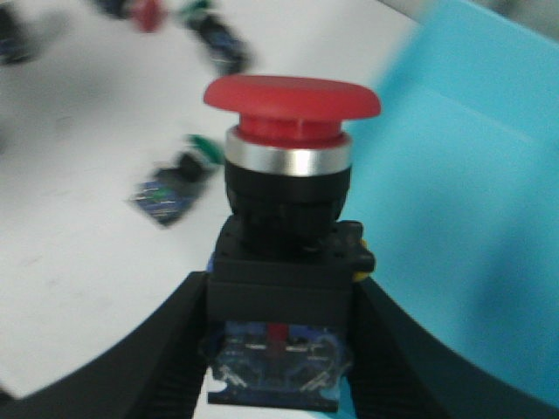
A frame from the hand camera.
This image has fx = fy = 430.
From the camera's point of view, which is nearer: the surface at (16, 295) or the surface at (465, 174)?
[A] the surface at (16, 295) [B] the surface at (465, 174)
A
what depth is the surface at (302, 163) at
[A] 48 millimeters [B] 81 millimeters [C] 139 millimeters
B
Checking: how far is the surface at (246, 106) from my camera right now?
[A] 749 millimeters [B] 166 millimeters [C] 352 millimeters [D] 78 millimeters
D
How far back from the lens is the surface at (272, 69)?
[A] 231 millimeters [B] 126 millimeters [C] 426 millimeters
C
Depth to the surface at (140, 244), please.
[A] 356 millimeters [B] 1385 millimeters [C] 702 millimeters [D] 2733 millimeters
A
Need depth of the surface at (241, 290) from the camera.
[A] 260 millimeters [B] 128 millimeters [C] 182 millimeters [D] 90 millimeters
D
